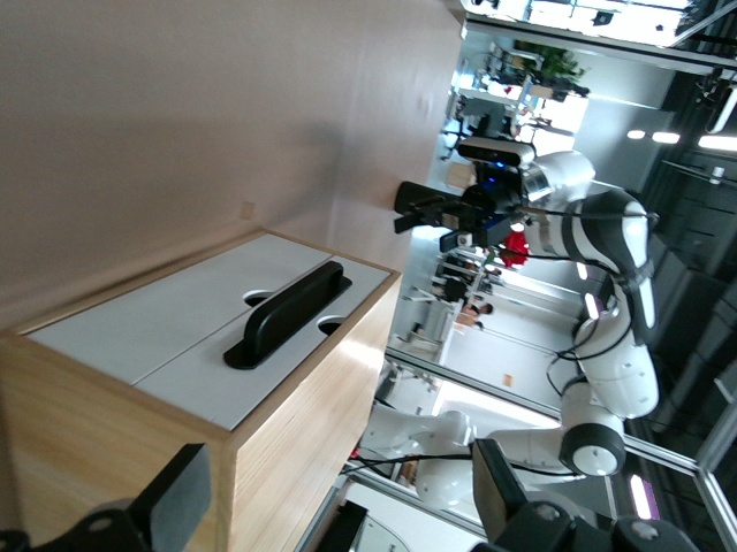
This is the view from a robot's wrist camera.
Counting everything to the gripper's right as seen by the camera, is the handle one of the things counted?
no

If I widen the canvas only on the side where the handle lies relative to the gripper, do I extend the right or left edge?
left

